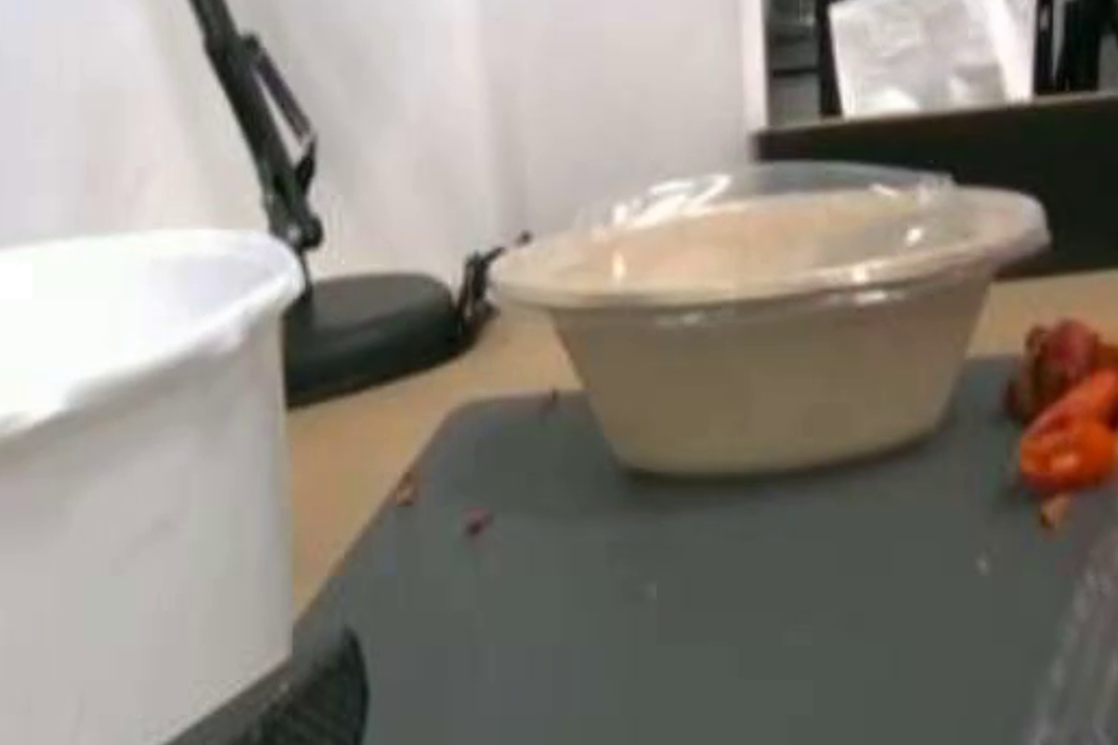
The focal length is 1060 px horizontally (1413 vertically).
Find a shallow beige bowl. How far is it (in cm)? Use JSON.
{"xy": [774, 330], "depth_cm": 34.7}
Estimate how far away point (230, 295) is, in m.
0.307
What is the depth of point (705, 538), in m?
0.349
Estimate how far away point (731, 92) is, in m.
0.656
